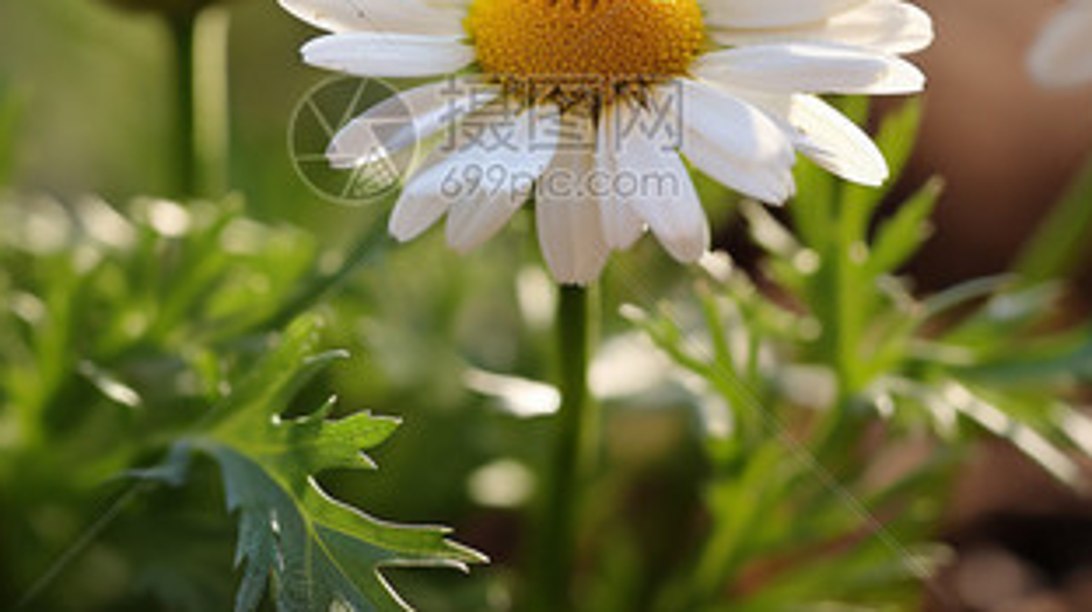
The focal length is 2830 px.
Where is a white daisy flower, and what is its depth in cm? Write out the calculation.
Pixel: (600, 19)
Endpoints: (285, 5), (929, 33)
Size in pixels = sqrt((929 - 285)**2 + (33 - 5)**2) = 645 px
Physical size ~ 3.9 cm
Distance = focal length * physical size / size in pixels = 2830 * 3.9 / 645 = 17.1 cm
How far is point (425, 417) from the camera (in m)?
0.218
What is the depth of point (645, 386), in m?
0.202
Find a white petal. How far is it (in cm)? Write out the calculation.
Pixel: (810, 71)
Endpoints: (694, 64), (922, 75)
Size in pixels = sqrt((922 - 694)**2 + (75 - 64)**2) = 228 px
Physical size ~ 1.3 cm
Distance = focal length * physical size / size in pixels = 2830 * 1.3 / 228 = 16.1 cm
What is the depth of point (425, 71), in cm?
16.8
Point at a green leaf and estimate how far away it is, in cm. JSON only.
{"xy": [306, 522], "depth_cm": 17.3}
